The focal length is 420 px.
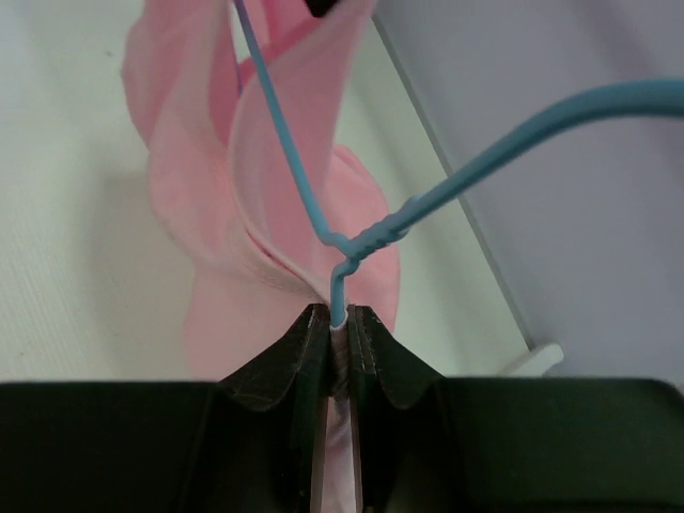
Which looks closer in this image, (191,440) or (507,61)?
(191,440)

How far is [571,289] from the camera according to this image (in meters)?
0.60

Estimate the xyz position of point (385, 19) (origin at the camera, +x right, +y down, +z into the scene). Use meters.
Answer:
(0.080, -0.399, 0.709)

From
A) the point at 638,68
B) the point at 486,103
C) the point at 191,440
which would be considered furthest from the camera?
the point at 486,103

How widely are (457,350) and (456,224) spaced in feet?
0.62

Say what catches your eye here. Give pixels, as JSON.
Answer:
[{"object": "hanger", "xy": [369, 237]}]

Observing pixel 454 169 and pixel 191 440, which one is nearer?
pixel 191 440

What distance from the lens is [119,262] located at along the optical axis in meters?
0.41

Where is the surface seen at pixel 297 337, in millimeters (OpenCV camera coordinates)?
(-10, 21, 106)

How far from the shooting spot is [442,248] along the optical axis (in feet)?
2.02

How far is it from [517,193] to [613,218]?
13.2 cm

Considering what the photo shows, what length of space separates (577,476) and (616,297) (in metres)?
0.64

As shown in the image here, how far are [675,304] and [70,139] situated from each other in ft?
2.31

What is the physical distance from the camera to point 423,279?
1.915ft

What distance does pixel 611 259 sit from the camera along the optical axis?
1.786 feet

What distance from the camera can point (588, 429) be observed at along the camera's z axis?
3.0cm

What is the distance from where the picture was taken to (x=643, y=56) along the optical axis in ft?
1.49

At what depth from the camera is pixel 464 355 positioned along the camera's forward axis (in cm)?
58.1
